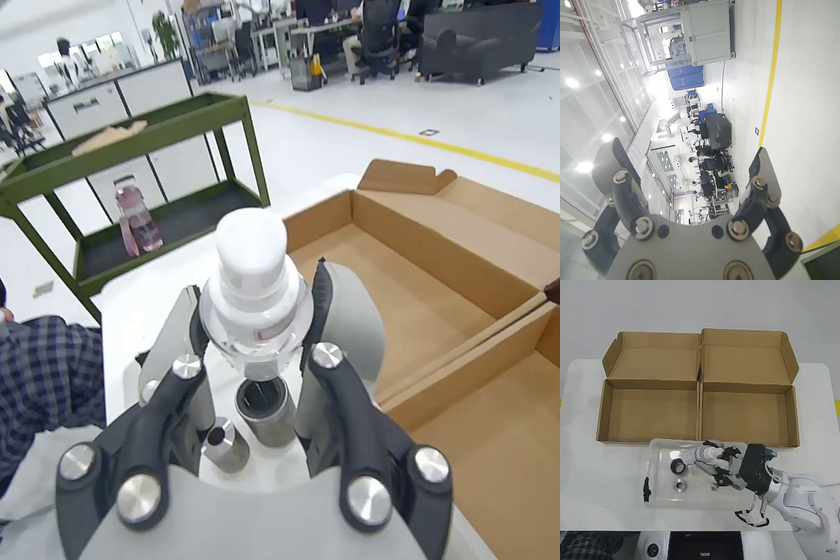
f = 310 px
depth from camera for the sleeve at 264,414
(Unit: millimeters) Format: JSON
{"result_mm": 267}
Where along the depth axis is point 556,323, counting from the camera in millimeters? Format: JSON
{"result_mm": 289}
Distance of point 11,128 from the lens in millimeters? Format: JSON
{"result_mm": 4143}
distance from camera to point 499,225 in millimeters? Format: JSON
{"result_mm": 508}
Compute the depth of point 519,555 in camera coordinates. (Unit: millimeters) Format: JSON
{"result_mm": 209}
